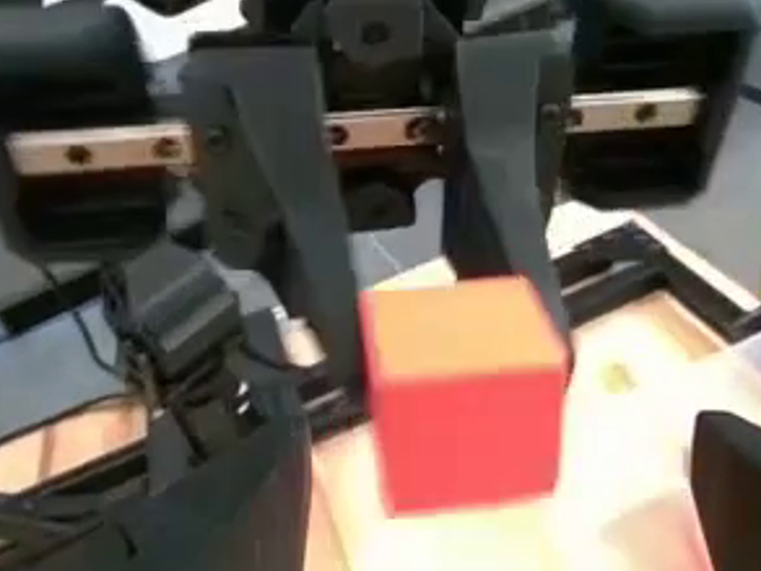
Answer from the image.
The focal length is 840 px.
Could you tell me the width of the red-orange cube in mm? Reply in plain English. About 31 mm, judging by the image.
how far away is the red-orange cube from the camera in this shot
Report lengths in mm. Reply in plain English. It's roughly 136 mm from the lens.
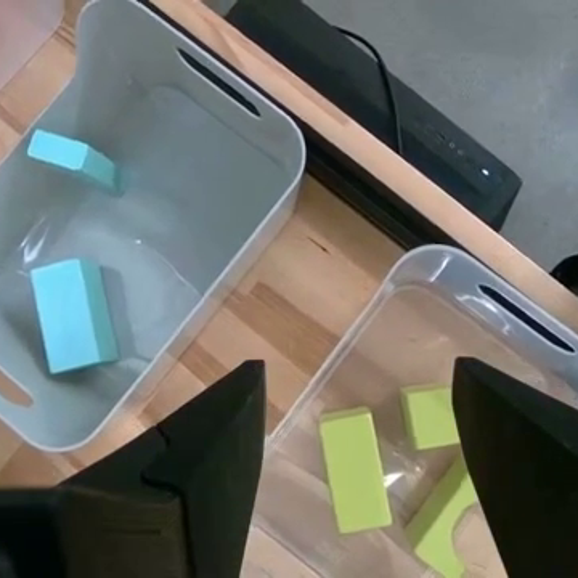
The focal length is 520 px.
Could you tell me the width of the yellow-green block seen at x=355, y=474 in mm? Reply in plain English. About 29 mm, judging by the image.
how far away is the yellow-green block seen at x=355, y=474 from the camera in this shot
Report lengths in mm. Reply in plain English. It's roughly 282 mm from the lens.
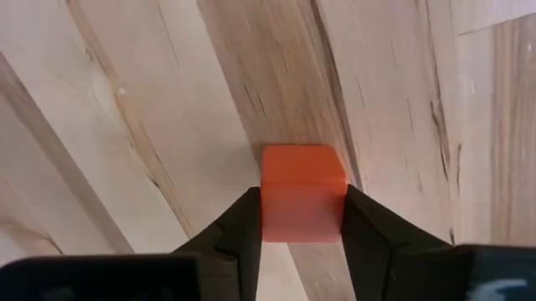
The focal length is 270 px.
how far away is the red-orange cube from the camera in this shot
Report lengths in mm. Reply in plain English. It's roughly 93 mm from the lens.
